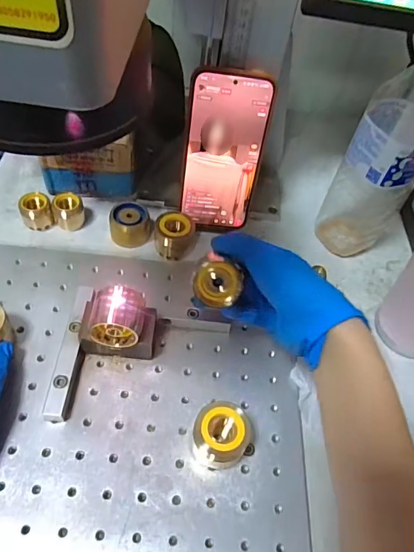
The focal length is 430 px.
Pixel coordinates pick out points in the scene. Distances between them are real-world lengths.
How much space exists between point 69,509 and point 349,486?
192 millimetres

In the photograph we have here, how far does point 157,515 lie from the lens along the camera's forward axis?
0.303 meters

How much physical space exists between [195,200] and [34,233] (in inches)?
6.80

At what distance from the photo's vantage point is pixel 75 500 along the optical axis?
0.999ft

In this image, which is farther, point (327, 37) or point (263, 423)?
point (327, 37)

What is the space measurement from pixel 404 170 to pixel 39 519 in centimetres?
39.7

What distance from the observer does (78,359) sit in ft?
1.184

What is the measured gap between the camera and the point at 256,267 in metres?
0.324

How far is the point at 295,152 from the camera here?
0.593m

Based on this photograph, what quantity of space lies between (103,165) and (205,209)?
4.72 inches

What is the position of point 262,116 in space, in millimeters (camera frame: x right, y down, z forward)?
(51, -147, 397)

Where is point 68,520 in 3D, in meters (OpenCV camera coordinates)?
(-0.096, 0.169, 0.297)

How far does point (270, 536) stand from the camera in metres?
0.304

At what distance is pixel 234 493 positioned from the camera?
0.316 metres

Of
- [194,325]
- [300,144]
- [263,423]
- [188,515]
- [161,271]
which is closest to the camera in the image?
[188,515]

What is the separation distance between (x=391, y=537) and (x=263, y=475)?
0.310ft

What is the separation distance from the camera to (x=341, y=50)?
2.451 ft

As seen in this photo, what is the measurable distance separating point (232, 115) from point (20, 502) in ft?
1.169

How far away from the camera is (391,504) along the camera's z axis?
0.876 feet

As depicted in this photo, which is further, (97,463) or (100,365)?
(100,365)

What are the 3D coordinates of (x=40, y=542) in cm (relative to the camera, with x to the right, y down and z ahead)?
(-11.2, 17.9, 28.8)

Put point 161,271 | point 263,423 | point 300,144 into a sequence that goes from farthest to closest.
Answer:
point 300,144 > point 161,271 > point 263,423

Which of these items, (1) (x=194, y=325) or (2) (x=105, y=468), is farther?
(1) (x=194, y=325)
